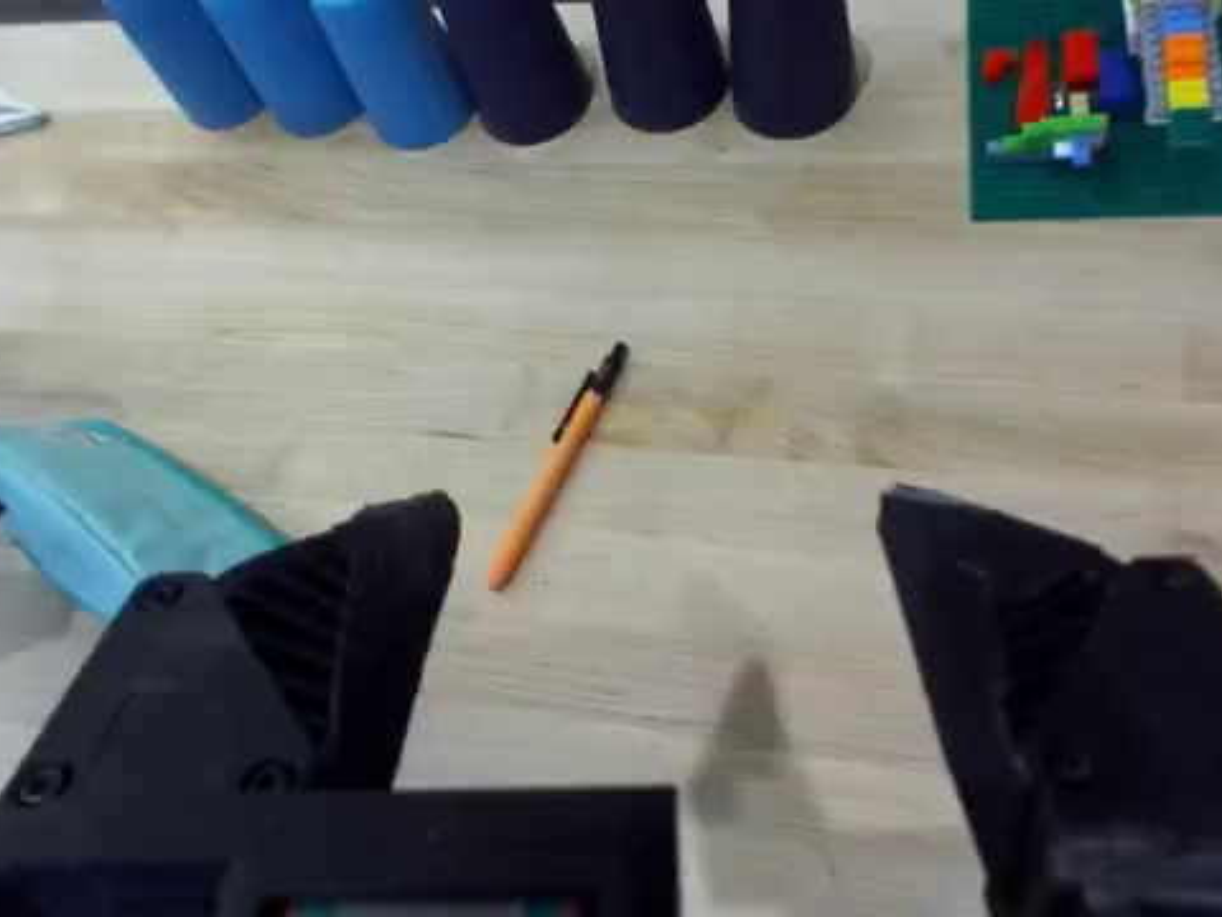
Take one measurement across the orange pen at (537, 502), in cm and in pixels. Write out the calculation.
Physical size: about 14.4 cm
Edge pixels: (494, 590), (617, 344)
Size in the image = sqrt((617 - 494)^2 + (590 - 344)^2) = 275 px
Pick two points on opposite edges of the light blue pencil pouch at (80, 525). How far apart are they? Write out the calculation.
Physical size: about 7.9 cm
Edge pixels: (48, 574), (139, 439)
Size in the image = sqrt((139 - 48)^2 + (574 - 439)^2) = 163 px
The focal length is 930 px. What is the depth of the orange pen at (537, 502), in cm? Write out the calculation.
Distance from the camera = focal length * physical size / size in the image = 930 * 14.4 / 275 = 48.7 cm
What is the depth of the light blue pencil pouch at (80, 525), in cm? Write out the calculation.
Distance from the camera = focal length * physical size / size in the image = 930 * 7.9 / 163 = 45.1 cm
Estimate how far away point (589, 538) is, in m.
0.467
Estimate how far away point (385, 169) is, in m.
0.593
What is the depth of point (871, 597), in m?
0.428
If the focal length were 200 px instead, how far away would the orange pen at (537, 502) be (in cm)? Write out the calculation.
Distance from the camera = focal length * physical size / size in the image = 200 * 14.4 / 275 = 10.5 cm
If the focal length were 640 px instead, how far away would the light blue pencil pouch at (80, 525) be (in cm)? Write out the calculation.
Distance from the camera = focal length * physical size / size in the image = 640 * 7.9 / 163 = 31.0 cm
